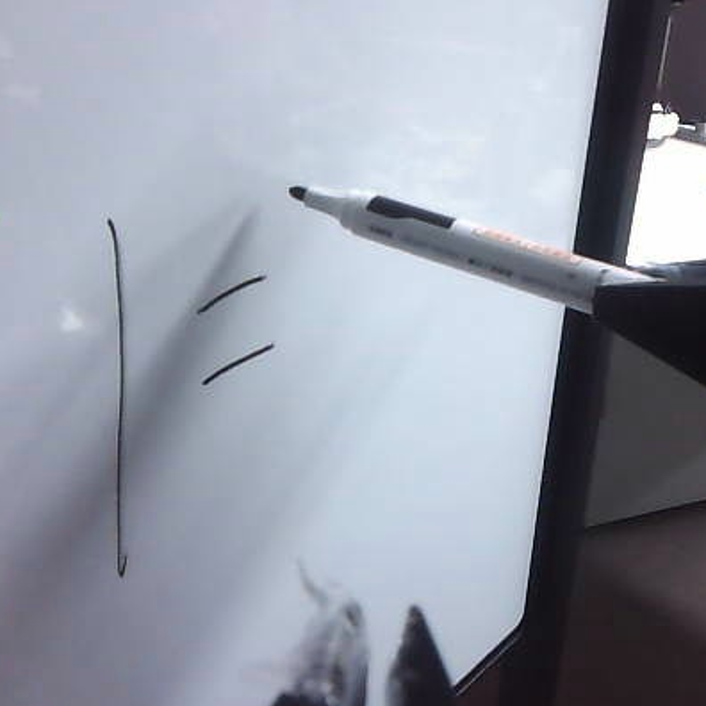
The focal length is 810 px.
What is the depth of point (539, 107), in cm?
38.4
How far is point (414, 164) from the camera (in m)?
0.328
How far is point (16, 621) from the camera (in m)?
0.254
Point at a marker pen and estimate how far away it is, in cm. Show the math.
Position in the image: (546, 271)
Endpoints: (460, 268), (474, 223)
Span in pixels = sqrt((474 - 460)^2 + (268 - 223)^2) = 47 px
True span: about 1.4 cm
Depth = focal length * true span / span in pixels = 810 * 1.4 / 47 = 24.1 cm
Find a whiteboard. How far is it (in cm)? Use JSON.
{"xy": [147, 57], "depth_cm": 22.7}
